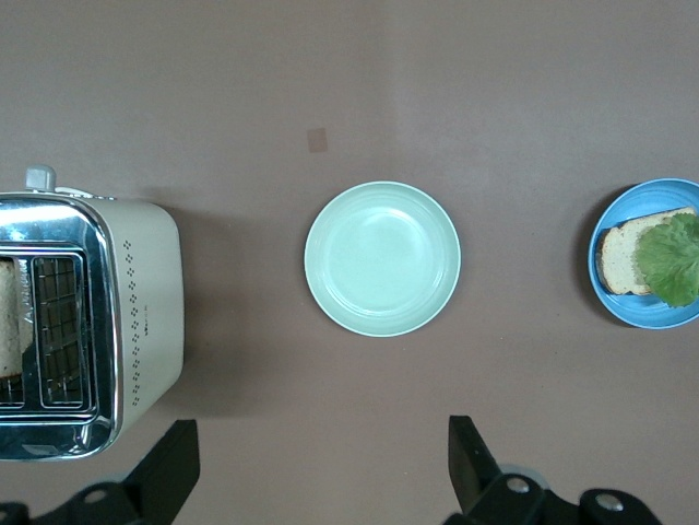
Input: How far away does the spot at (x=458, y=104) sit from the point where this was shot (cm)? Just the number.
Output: 54.3
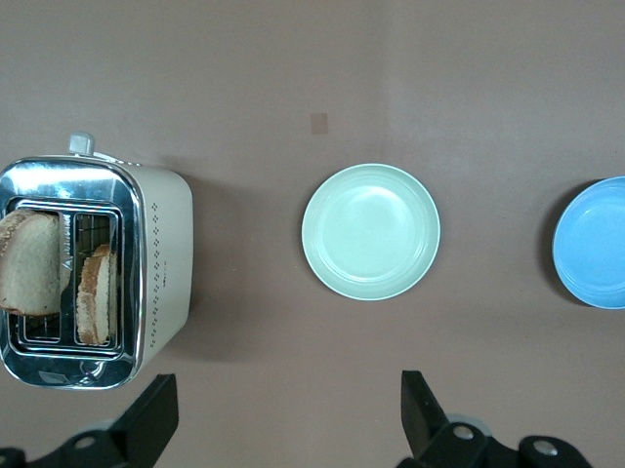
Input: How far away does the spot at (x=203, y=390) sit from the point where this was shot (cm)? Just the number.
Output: 59.8
